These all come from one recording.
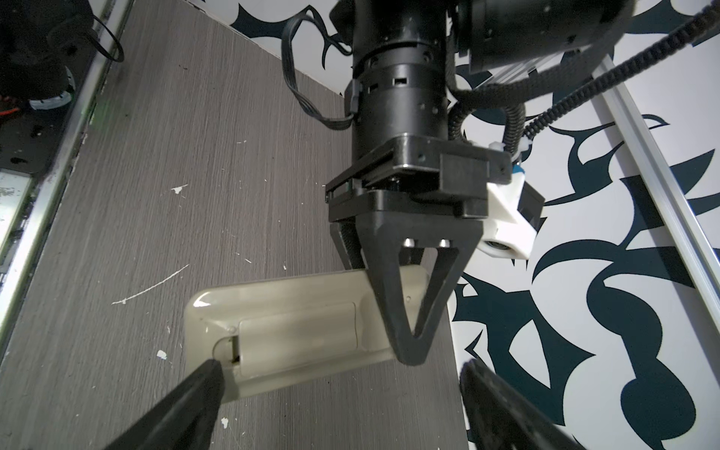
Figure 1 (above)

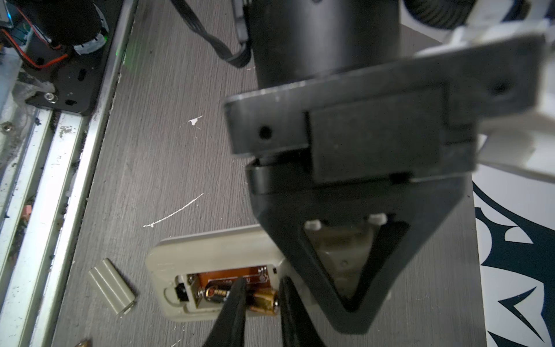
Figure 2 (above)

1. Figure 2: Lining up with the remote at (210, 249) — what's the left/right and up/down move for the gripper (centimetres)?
2.7 cm to the left / 0.8 cm up
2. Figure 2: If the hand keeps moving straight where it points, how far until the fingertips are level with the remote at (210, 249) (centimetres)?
1.4 cm
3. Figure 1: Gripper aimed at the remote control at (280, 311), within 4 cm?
yep
